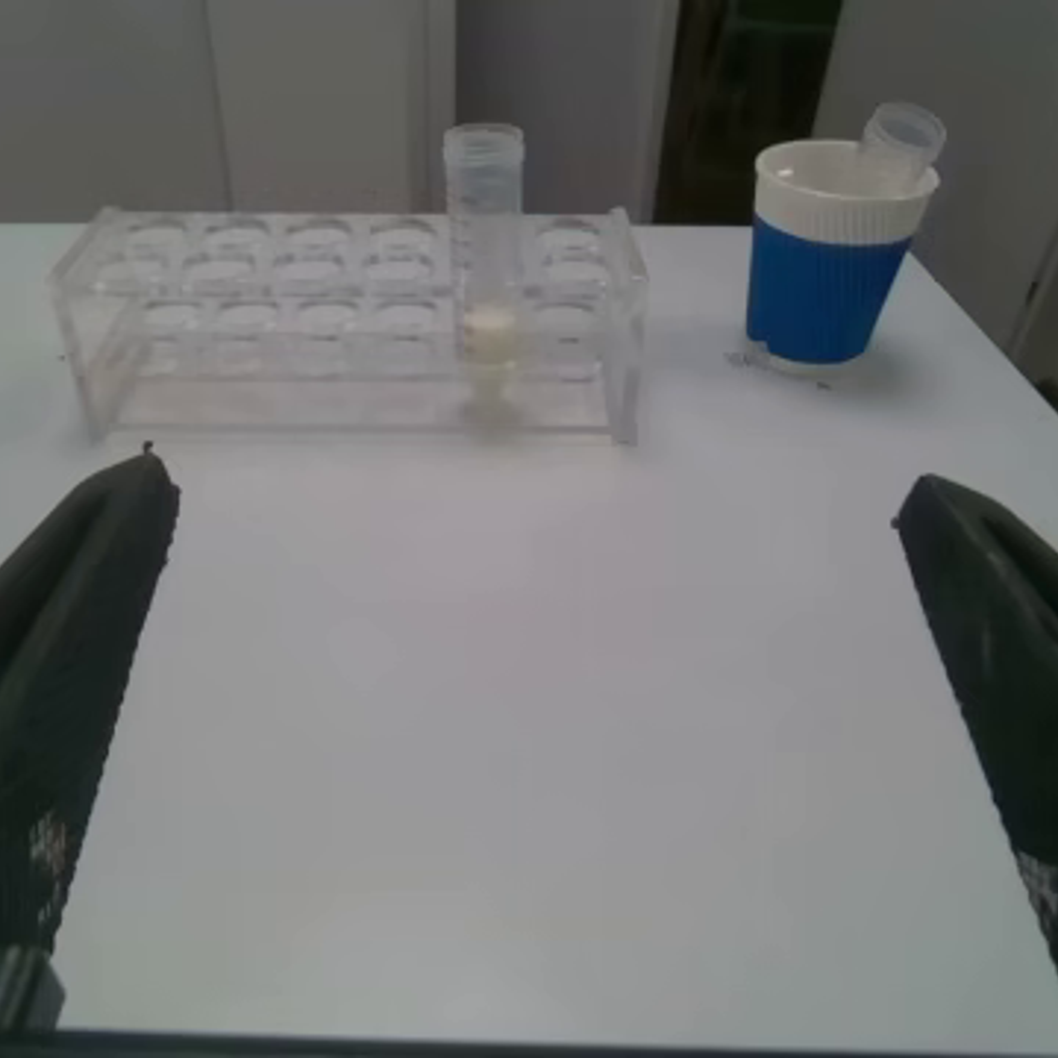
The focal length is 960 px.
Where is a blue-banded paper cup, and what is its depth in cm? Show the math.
Location: (833, 230)
Edge pixels: (834, 367), (848, 141)
Size in pixels = √((848 − 834)² + (367 − 141)²) = 226 px
Actual size ≈ 10.5 cm
Distance = focal length × actual size ÷ size in pixels = 960 × 10.5 ÷ 226 = 44.6 cm
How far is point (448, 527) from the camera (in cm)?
36.9
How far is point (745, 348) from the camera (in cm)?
47.6
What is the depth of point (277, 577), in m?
0.35
